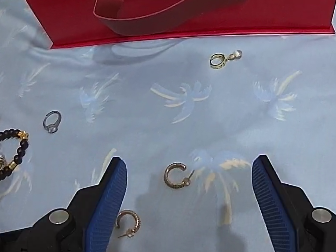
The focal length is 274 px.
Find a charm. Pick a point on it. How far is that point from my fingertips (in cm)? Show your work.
Where the fingertips would meet: at (191, 171), depth: about 12.9 cm
Charm: at (223, 58), depth: about 24.5 cm
Ahead = object depth - fingertip depth = 24.5 - 12.9 = 11.6 cm
Right of the fingertips: about 3.0 cm
Down from the fingertips: about -7.0 cm
Straight-line distance = sqrt(ahead^2 + right^2 + down^2) = sqrt(11.6^2 + 3.0^2 + (-7.0)^2) = 13.9 cm
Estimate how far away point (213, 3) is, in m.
0.23
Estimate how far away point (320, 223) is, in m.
0.07
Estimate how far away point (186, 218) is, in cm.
16.5
